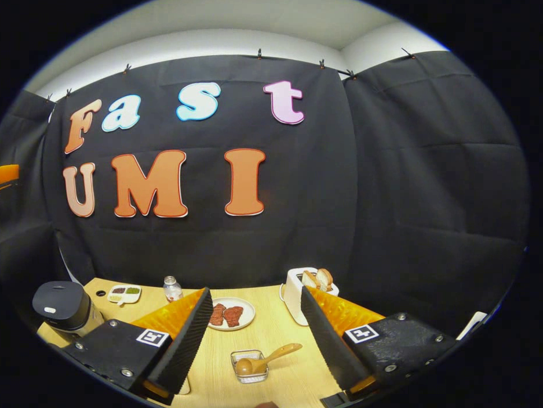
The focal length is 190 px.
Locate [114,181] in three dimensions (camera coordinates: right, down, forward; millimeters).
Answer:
(-695, -118, 601)

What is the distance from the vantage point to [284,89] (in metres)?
0.778

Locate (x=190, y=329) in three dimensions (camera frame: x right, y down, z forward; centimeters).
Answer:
(-4.5, 8.5, 7.7)

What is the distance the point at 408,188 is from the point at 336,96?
0.676m

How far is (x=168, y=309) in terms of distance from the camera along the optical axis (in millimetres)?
91

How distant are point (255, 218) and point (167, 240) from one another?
413 millimetres

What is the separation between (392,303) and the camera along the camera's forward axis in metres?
0.588

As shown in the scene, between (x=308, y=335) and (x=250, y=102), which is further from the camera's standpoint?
(x=250, y=102)

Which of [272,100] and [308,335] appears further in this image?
[272,100]

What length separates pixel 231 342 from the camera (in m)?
0.405

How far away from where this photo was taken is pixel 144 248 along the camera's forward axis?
0.677 meters

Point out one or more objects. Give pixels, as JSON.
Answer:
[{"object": "small wire chopstick holder", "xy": [250, 366]}]

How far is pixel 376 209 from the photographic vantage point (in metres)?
0.767

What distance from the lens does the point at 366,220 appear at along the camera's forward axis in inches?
32.13

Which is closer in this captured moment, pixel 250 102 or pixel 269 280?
pixel 250 102

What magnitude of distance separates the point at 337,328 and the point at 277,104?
93.6cm

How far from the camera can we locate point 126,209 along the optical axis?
24.92 inches

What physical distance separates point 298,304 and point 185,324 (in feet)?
1.742
